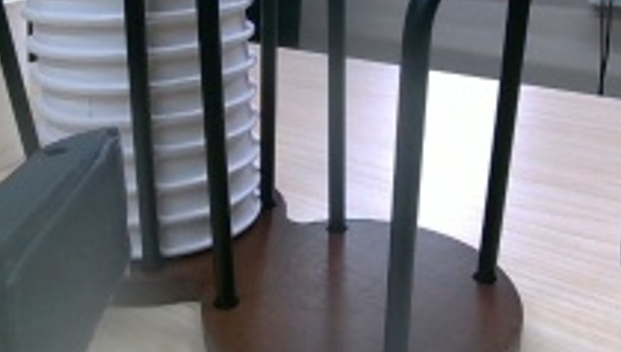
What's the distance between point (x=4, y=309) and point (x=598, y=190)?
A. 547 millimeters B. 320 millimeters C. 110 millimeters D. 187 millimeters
B. 320 millimeters
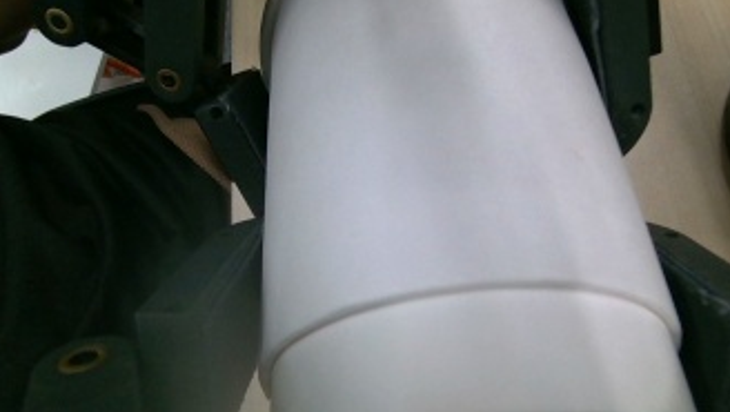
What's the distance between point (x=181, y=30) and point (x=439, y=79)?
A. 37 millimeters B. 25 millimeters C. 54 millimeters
C. 54 millimeters
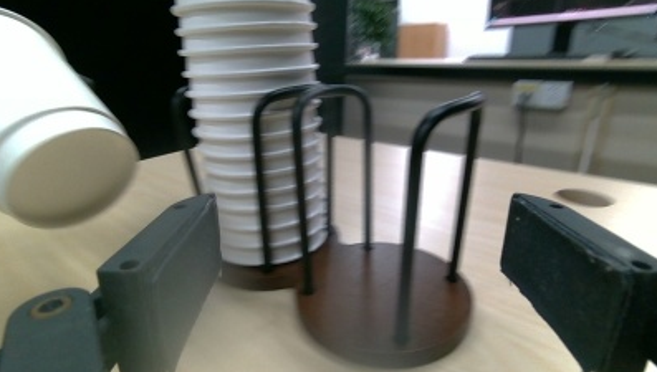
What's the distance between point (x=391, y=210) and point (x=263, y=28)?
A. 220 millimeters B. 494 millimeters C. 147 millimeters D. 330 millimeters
A. 220 millimeters
